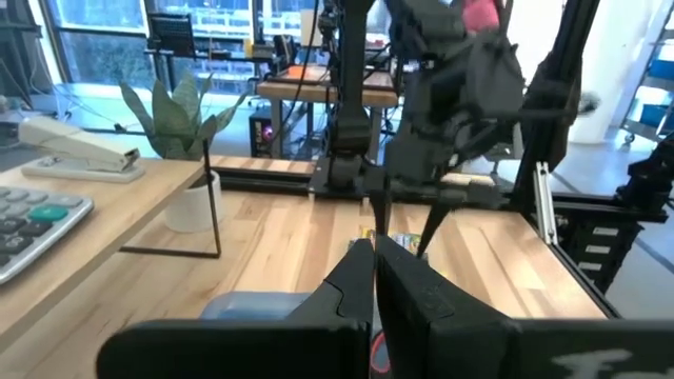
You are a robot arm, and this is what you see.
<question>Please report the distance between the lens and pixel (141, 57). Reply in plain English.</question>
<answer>Judging by eye, pixel (141, 57) is 375.7 cm from the camera.</answer>
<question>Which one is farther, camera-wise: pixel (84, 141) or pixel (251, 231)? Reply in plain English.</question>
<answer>Given pixel (84, 141) and pixel (251, 231), the farther one from the lens is pixel (251, 231).</answer>
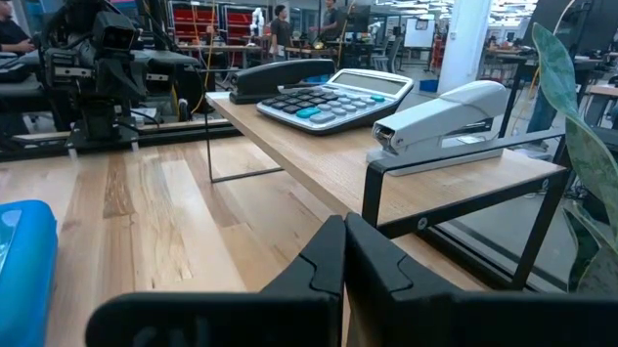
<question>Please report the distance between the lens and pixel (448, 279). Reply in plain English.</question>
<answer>Judging by eye, pixel (448, 279) is 34.5 cm from the camera.</answer>
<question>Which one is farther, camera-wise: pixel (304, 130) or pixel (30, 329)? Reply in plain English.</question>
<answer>Given pixel (304, 130) and pixel (30, 329), the farther one from the lens is pixel (304, 130).</answer>
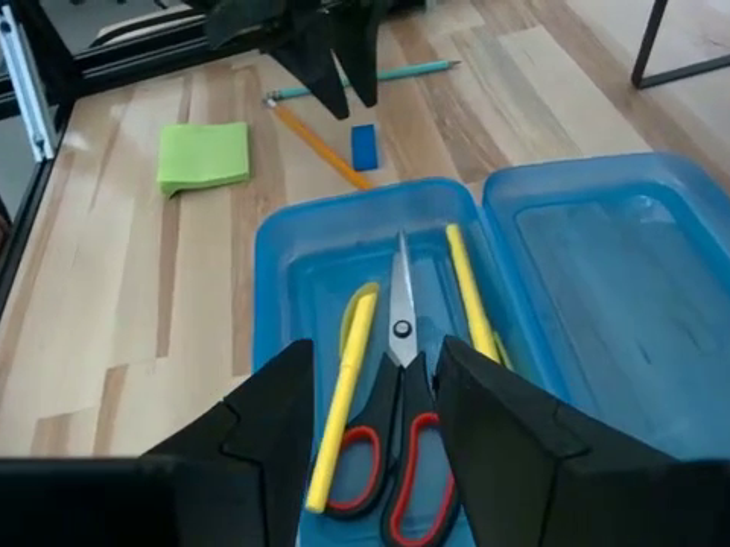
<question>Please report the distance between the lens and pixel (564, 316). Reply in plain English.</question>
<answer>Judging by eye, pixel (564, 316) is 29.5 cm from the camera.</answer>
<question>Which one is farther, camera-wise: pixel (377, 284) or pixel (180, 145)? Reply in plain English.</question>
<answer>Given pixel (377, 284) and pixel (180, 145), the farther one from the lens is pixel (180, 145).</answer>
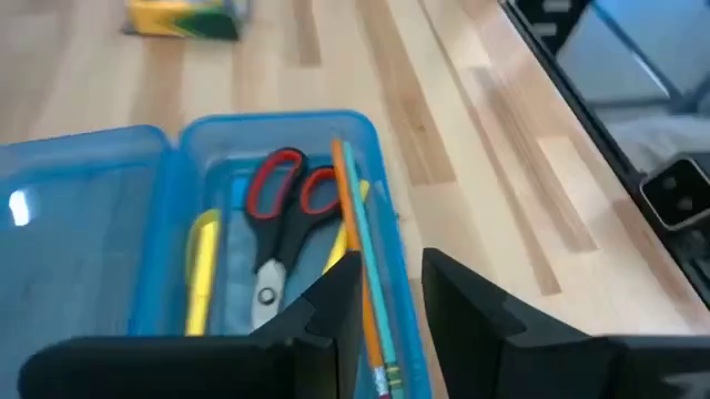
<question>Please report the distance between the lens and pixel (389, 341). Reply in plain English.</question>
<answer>Judging by eye, pixel (389, 341) is 21.2 cm from the camera.</answer>
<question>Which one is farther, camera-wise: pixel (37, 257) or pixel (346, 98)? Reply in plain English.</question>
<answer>Given pixel (37, 257) and pixel (346, 98), the farther one from the lens is pixel (346, 98).</answer>
